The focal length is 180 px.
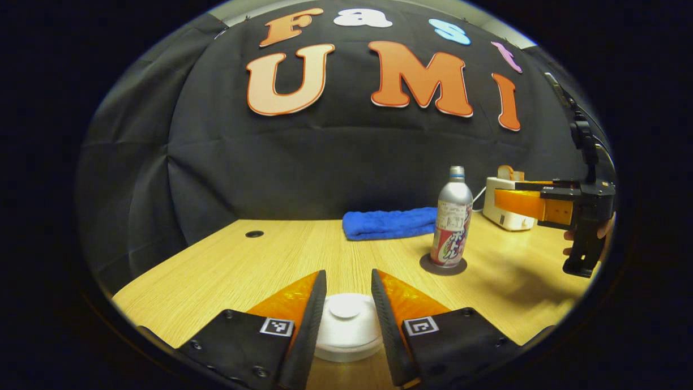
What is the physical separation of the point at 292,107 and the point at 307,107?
0.05 m

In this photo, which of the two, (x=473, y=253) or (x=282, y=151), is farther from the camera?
(x=282, y=151)

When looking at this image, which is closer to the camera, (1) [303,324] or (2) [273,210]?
(1) [303,324]

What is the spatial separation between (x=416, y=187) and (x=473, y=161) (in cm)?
24.6

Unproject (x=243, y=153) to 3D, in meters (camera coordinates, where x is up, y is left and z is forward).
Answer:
(0.167, 0.359, 0.544)

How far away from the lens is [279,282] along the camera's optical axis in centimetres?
25.8

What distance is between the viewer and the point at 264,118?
0.51 meters

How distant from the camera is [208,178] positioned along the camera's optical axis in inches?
20.76

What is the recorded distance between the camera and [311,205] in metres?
0.61

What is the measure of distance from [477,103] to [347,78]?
0.47 m

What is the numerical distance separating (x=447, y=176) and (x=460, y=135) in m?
0.17

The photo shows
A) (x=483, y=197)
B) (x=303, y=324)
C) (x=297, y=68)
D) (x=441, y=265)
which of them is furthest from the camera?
(x=483, y=197)

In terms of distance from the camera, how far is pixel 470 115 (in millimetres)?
448

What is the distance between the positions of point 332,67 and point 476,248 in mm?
707

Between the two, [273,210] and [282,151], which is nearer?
[282,151]

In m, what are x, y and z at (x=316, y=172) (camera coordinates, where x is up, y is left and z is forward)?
(0.082, 0.094, 0.567)

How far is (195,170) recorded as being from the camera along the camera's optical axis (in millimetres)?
493

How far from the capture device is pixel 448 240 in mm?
260

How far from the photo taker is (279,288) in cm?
23.8

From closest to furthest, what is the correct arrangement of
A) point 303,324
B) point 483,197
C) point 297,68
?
point 303,324, point 297,68, point 483,197

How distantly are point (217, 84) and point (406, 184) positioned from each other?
2.724ft

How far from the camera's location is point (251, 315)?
6.3 cm

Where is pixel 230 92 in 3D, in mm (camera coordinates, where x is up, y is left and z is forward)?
(430, 421, 461)
